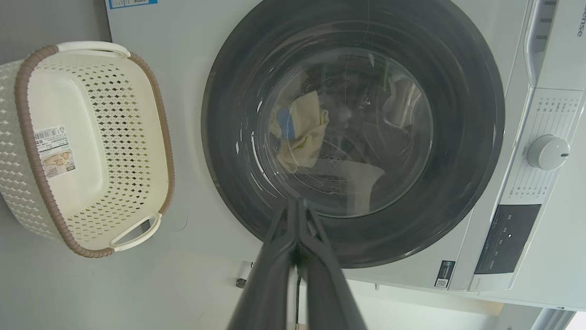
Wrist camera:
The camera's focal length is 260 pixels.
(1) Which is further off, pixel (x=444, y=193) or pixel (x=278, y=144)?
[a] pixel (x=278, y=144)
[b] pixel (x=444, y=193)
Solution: a
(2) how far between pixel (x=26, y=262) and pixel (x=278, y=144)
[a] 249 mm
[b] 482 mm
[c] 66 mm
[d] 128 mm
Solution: b
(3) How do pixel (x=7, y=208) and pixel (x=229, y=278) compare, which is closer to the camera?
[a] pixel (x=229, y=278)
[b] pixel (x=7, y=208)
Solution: b
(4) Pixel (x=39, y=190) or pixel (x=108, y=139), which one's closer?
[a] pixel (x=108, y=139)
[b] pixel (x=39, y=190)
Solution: b
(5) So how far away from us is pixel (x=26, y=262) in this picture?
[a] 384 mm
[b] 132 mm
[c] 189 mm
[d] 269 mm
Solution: a
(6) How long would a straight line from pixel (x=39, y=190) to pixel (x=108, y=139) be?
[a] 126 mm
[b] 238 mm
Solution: b
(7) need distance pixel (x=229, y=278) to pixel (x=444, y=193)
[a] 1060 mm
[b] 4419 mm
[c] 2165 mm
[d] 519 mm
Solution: a
